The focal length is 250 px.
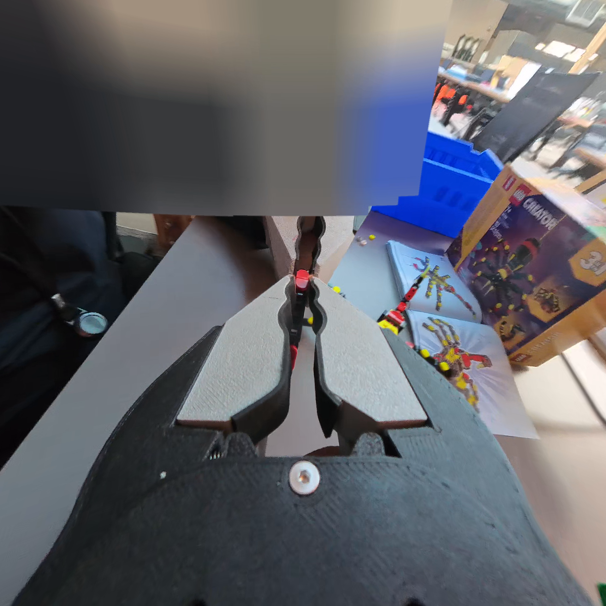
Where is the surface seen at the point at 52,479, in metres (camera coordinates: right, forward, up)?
(-0.146, 0.148, -0.103)

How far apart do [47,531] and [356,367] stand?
191mm

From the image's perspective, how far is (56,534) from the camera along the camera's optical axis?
13.5cm

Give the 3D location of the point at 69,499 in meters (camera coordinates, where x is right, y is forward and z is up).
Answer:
(-0.132, 0.144, -0.112)

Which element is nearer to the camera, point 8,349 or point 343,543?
point 343,543

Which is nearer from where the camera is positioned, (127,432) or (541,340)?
(127,432)

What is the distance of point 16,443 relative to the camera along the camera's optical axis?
0.814ft

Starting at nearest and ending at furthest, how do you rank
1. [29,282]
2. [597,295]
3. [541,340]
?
[597,295]
[29,282]
[541,340]

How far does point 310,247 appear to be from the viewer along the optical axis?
0.774ft

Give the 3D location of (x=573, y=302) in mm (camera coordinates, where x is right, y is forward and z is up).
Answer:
(230, 216, 1)

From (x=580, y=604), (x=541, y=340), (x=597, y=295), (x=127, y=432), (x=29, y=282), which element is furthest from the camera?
(x=541, y=340)

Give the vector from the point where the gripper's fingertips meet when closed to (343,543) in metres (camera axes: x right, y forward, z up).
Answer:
(0.007, -0.111, -0.053)

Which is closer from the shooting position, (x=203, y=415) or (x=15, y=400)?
(x=203, y=415)

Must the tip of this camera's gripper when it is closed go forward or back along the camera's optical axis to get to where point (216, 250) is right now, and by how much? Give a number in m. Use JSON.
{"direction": "forward", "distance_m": 0.151}

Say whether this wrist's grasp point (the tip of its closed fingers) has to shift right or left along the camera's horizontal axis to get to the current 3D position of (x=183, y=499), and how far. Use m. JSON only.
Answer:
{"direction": "left", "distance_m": 0.022}

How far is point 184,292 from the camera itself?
10.04 inches

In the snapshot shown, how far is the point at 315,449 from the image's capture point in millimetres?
187

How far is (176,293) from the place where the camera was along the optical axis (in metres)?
0.25

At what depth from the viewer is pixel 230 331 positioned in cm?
9.3

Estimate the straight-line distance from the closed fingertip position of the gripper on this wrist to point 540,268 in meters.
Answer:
0.25

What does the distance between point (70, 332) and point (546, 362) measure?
0.53m

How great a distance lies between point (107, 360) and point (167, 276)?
0.325ft

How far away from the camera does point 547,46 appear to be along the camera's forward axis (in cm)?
432.5

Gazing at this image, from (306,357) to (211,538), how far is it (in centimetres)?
19.4

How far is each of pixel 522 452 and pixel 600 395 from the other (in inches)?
5.81

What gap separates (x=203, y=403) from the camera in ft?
0.22
